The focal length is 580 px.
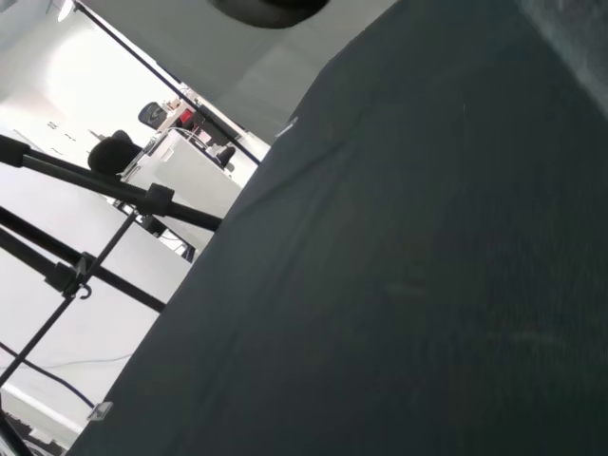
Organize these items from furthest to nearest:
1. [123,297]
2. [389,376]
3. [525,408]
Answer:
[123,297], [389,376], [525,408]

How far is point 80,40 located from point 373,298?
8933 millimetres

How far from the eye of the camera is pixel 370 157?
0.454m

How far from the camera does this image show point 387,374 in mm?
251

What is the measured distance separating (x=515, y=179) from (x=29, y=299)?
6.621ft

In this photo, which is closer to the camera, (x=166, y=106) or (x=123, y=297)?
(x=123, y=297)

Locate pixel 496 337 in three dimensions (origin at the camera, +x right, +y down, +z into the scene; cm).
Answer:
(7.0, 4.0, 21.5)

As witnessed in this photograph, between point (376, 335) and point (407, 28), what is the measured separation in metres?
0.459

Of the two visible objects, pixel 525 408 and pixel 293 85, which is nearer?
pixel 525 408

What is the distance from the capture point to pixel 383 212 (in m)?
0.366

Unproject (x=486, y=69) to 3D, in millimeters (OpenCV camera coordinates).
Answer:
(120, -106, 388)

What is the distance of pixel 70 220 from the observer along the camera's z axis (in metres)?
2.229

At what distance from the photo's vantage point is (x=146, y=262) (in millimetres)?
2469

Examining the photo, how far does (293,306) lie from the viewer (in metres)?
0.377

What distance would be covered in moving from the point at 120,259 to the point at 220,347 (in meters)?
2.072

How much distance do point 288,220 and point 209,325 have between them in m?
0.112

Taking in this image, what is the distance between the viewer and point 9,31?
8.022 meters

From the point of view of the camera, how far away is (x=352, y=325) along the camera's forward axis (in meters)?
0.301

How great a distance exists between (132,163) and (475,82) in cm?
257.2

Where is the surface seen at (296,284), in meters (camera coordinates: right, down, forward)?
(-0.007, 0.038, 0.397)

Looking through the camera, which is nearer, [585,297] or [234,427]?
[585,297]

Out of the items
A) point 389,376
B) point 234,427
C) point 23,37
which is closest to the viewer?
point 389,376

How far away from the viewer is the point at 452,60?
456 mm
